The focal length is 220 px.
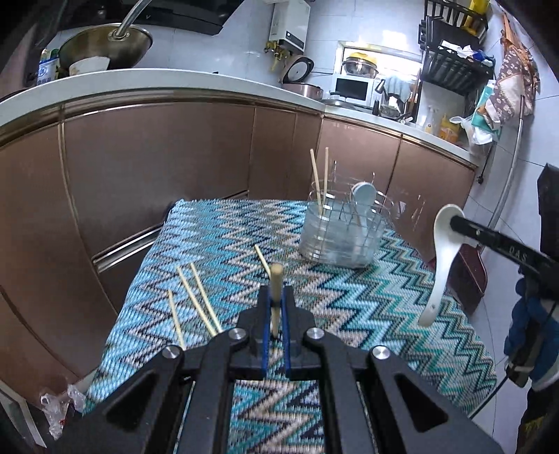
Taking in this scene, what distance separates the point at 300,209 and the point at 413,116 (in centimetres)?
138.5

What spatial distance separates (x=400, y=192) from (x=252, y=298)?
1046mm

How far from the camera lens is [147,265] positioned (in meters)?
0.319

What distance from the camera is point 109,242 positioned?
0.381 m

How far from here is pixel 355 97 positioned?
131.8cm

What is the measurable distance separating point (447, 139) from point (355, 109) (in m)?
0.732

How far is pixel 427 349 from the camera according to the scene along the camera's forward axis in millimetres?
228

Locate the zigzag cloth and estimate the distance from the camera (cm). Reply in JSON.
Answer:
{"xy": [349, 297], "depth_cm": 32.1}

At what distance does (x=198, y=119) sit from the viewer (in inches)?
18.21

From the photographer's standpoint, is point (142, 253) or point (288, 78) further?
point (288, 78)

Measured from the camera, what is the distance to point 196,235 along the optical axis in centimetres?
41.5

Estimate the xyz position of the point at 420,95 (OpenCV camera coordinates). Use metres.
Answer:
(1.063, -1.028, 1.060)

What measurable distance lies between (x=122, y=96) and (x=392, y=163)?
1150 mm

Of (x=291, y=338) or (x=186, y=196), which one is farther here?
(x=186, y=196)

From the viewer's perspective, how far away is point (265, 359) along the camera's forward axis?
2.83 inches

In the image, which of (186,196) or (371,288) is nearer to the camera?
(371,288)

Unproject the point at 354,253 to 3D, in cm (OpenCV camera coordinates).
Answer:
(13.7, 3.2, 36.2)

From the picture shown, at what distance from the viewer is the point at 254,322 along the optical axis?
0.284ft
